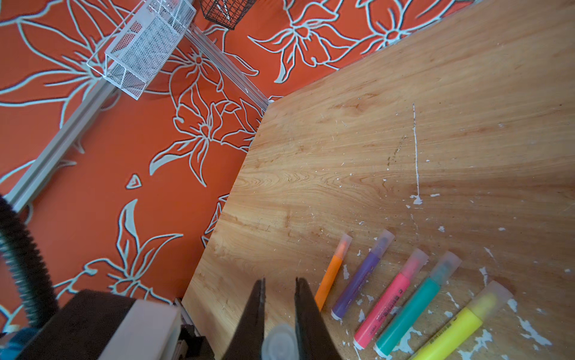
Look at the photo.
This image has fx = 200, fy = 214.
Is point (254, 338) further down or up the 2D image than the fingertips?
down
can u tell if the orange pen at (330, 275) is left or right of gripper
right
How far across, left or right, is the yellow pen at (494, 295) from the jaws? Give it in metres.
right by 0.199 m
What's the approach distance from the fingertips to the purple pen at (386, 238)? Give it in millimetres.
146 mm
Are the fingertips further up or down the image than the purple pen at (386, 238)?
down
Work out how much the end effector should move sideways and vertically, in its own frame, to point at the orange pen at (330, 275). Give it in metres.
right by 0.078 m, down by 0.179 m
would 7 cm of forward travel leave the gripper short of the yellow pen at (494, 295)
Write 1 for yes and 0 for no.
0
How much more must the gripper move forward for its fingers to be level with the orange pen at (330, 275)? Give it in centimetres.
14.6 cm
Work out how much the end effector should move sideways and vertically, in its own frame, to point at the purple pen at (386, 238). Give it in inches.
right by 5.8 in, down by 4.3 in
